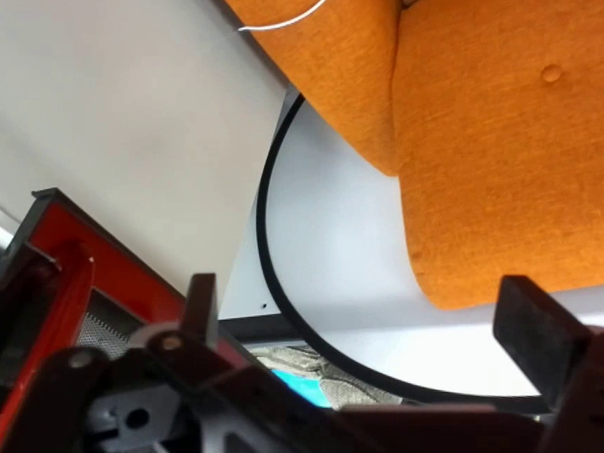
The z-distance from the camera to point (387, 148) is 1.03 m.
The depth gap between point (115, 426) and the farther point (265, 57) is 0.90 m.
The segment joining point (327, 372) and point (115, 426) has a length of 0.87 m.
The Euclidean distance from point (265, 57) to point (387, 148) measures 0.30 m.
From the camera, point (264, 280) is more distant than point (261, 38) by 0.25 m.
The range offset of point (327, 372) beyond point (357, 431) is 0.87 m.
